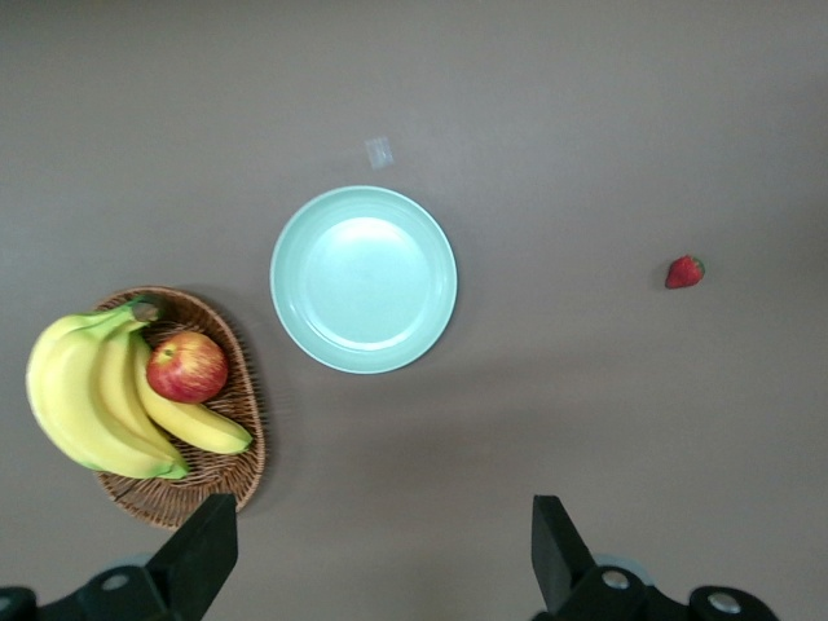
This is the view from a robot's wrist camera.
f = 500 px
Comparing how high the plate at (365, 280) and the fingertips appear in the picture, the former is higher.
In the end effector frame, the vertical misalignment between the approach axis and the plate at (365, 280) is 6.8cm up.
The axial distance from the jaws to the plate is 39.0cm.
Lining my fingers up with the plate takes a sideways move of 4.8cm to the left.
